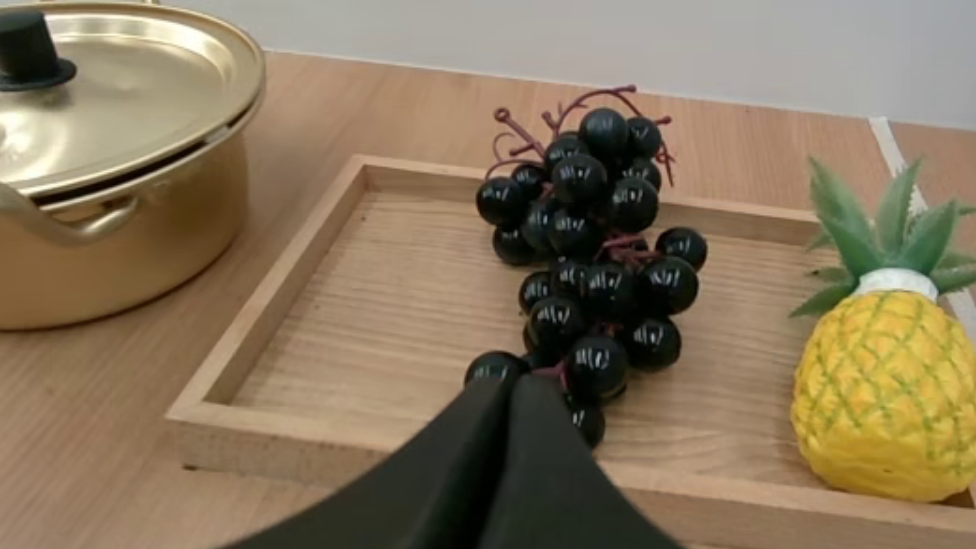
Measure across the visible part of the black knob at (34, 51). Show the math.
True span ≈ 2.9 cm
Endpoints: (34, 12), (34, 89)
Apparent span = 89 − 12 = 77 px
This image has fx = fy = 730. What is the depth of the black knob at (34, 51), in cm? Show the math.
Depth = focal length × true span ÷ apparent span = 730 × 2.9 ÷ 77 = 27.5 cm
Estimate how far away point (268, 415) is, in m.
0.229
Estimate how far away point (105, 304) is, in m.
0.279
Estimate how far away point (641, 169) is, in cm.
30.4
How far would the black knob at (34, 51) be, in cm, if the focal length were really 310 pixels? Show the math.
Depth = focal length × true span ÷ apparent span = 310 × 2.9 ÷ 77 = 11.7 cm
